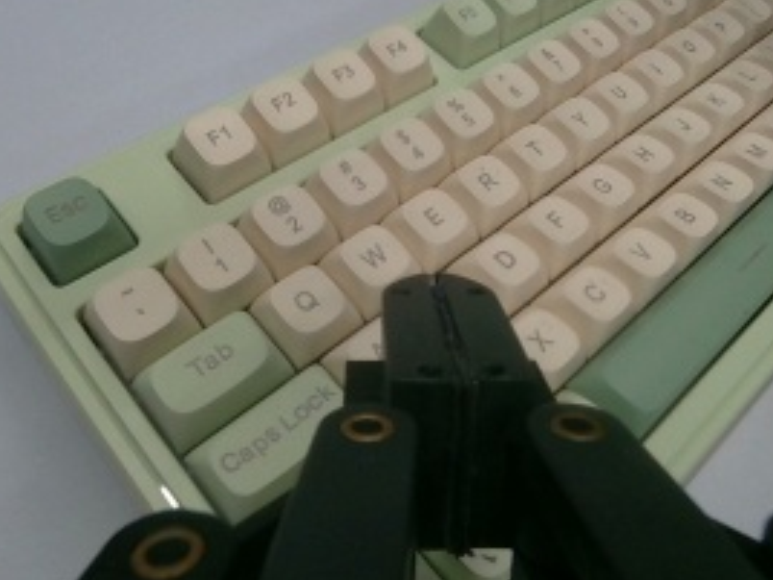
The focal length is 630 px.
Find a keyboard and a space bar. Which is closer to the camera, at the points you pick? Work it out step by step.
Keyboard: at (592, 139), depth ≈ 16.9 cm
Space bar: at (644, 370), depth ≈ 13.3 cm
Compare the depths: 13.3 < 16.9
Answer: space bar
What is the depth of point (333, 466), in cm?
6.4
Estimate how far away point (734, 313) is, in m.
0.144
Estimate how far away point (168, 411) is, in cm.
11.7
